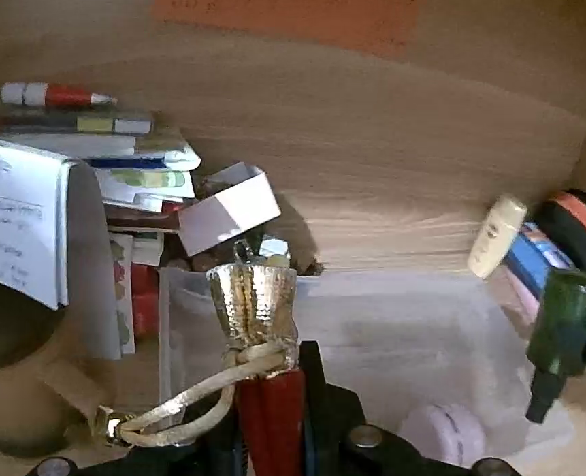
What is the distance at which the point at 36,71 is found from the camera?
0.793 ft

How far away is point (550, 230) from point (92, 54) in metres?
0.51

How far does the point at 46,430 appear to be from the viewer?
0.18 metres

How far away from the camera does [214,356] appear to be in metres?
0.30

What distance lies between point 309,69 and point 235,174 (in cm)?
10.2

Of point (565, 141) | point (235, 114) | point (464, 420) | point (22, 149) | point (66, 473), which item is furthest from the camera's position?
point (565, 141)

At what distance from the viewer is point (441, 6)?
30.3cm

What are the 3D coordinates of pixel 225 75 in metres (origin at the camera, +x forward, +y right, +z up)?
(0.294, -0.049, 0.122)

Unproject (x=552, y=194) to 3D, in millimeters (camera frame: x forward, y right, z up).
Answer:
(489, 352, 61)

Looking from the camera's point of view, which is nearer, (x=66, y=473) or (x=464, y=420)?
(x=66, y=473)

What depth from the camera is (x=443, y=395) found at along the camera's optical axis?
31.4cm

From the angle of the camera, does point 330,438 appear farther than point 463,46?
No

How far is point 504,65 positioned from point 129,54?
1.120 ft

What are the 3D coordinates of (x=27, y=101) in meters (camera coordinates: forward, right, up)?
(0.239, -0.183, 0.097)

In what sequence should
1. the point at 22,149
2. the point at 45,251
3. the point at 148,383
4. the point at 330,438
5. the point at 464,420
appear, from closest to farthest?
the point at 330,438
the point at 22,149
the point at 45,251
the point at 464,420
the point at 148,383

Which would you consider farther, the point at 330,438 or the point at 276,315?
the point at 276,315

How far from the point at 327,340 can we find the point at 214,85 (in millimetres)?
220

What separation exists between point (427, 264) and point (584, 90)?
0.30 m

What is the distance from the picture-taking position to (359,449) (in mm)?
75

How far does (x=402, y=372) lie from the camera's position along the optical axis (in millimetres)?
328

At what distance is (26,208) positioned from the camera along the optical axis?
119mm

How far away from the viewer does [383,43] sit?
12.34 inches

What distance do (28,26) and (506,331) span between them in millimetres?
508
